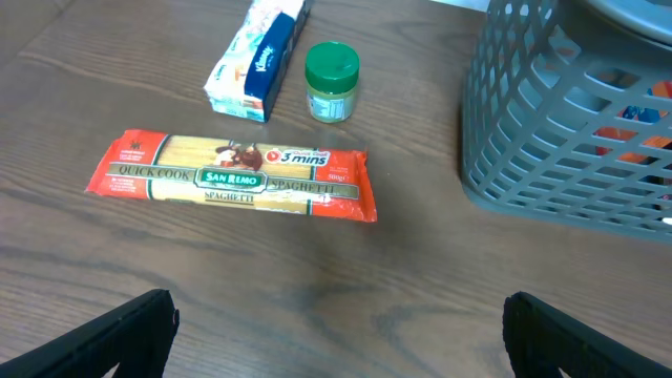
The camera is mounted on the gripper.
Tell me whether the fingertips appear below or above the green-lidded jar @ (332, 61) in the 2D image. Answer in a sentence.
The fingertips appear below the green-lidded jar @ (332, 61) in the 2D image.
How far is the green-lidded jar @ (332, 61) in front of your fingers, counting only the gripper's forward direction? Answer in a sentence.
The green-lidded jar @ (332, 61) lies ahead of the gripper tips, along the gripper axis, by 0.360 metres.
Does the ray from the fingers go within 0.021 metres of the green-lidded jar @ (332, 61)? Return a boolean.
False
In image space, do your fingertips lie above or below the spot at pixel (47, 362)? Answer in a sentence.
In the frame, the fingertips are above the spot at pixel (47, 362).
